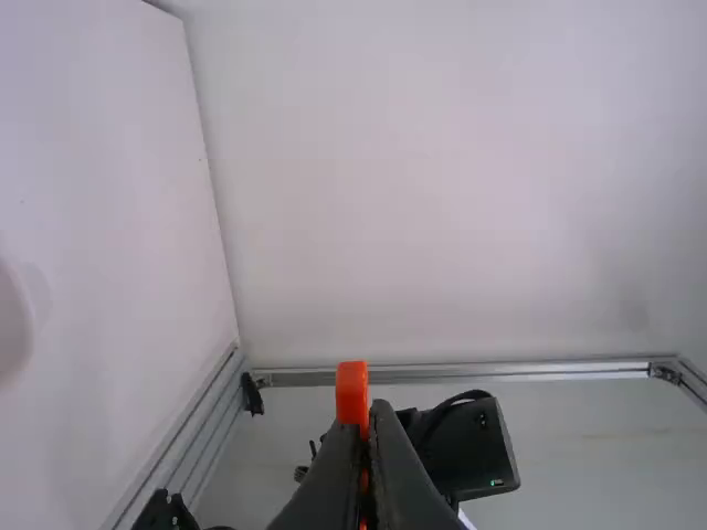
Distance of the spot at column 240, row 485 from the lens? A rough figure will do. 91 centimetres
depth of the spot at column 344, row 127
A rough figure will do. 87 centimetres
Given 200 centimetres, is the spot at column 509, row 188 nearer the camera than that? Yes
Work out which of the spot at column 372, row 315 and the spot at column 190, row 287 is closer to the camera. The spot at column 190, row 287
Range to the spot at column 95, row 275? A rough figure will do. 55 centimetres
